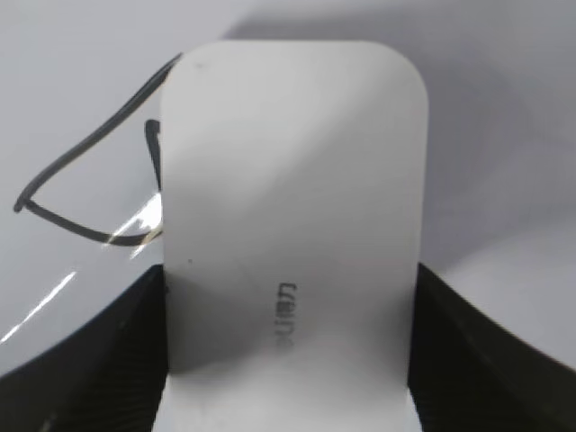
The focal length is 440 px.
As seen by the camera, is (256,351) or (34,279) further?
(34,279)

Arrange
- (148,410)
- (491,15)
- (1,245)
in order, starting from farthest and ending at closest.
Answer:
(1,245) → (491,15) → (148,410)

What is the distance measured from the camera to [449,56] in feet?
0.428

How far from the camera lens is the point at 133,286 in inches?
4.06

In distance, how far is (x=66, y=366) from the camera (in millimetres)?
74

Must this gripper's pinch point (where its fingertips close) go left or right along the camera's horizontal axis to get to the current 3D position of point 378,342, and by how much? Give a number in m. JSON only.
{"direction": "right", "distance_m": 0.023}

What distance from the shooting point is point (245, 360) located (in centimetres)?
11.1

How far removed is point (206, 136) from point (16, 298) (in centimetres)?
10.9

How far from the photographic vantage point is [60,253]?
0.507 feet

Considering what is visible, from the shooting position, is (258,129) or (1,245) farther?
(1,245)

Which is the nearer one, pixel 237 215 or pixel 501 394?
pixel 501 394

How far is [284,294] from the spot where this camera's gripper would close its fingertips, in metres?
0.014

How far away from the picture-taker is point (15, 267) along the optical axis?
0.157m

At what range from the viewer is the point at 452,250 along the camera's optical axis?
0.478 feet

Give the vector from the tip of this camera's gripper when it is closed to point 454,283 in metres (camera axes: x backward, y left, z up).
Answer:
(-0.028, -0.057, -0.003)

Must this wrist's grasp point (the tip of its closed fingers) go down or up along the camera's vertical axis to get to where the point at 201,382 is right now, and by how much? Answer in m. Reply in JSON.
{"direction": "down", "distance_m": 0.021}

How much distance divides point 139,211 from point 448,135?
0.103m

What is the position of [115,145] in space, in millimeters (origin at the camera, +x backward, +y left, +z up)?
(-144, 56, 17)

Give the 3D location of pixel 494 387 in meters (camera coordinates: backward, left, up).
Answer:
(-0.067, -0.031, -0.028)

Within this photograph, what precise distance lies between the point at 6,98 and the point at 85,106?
2.6 cm

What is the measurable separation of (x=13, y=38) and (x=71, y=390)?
0.386 feet

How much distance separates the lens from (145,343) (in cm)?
9.5

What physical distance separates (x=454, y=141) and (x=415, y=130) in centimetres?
4.2

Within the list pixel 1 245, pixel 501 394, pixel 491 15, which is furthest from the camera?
pixel 1 245

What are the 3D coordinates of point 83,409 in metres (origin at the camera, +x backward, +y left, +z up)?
(-0.068, 0.031, -0.032)

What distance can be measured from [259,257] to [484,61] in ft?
0.287

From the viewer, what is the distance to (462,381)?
0.255 feet
